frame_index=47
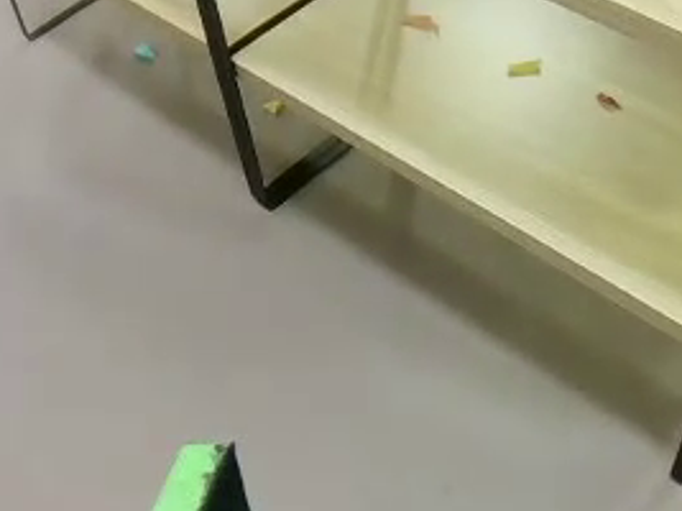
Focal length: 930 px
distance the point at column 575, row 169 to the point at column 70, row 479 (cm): 41.3
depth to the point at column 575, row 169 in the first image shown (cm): 54.9
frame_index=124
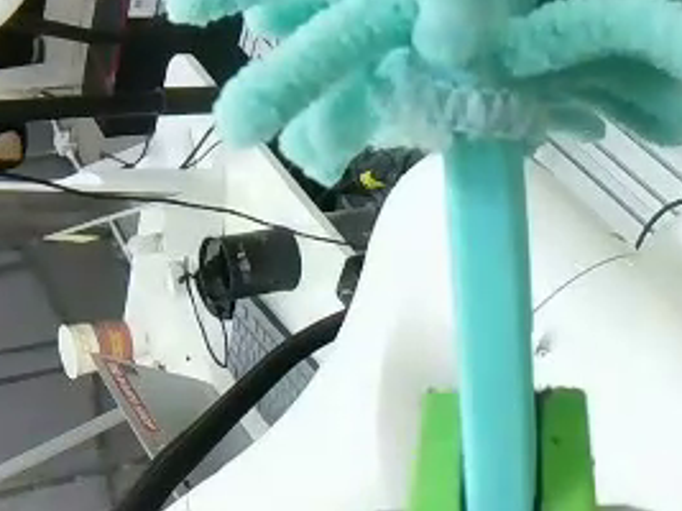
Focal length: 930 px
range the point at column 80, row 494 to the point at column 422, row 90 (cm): 367.5
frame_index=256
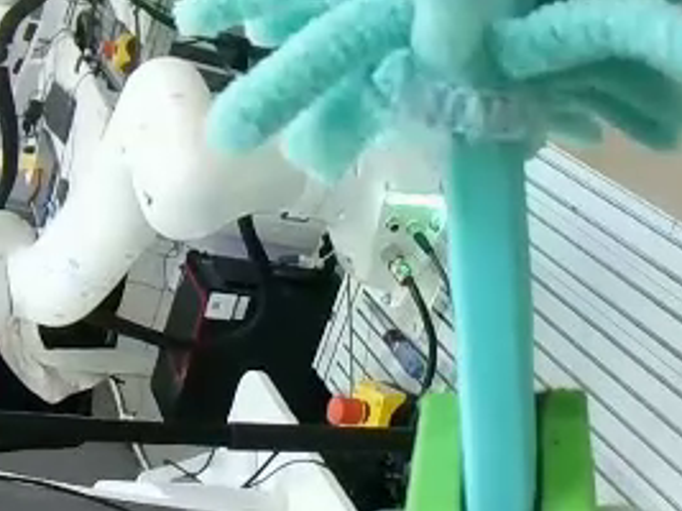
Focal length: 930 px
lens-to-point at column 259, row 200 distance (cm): 103.1
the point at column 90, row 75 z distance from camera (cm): 269.6
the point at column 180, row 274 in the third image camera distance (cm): 265.4
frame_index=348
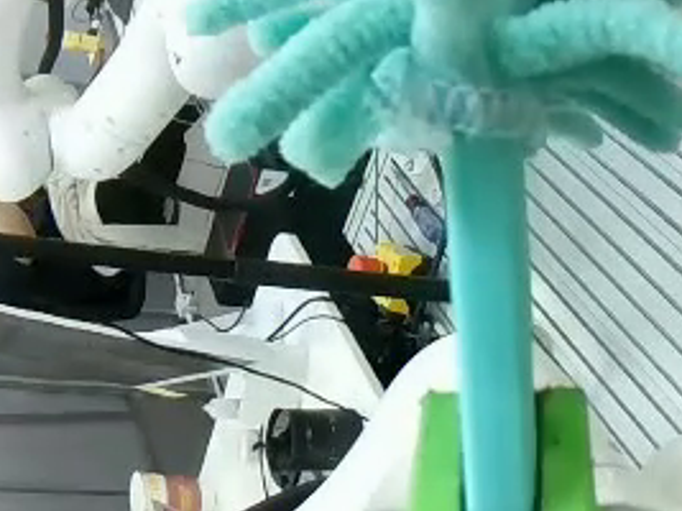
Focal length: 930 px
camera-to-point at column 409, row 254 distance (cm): 122.6
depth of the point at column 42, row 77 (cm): 122.1
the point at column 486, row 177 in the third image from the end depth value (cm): 10.7
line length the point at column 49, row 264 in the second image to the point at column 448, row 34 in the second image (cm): 438.4
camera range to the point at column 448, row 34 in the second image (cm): 9.5
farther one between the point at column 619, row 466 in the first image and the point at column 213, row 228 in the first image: point at column 213, row 228 in the first image
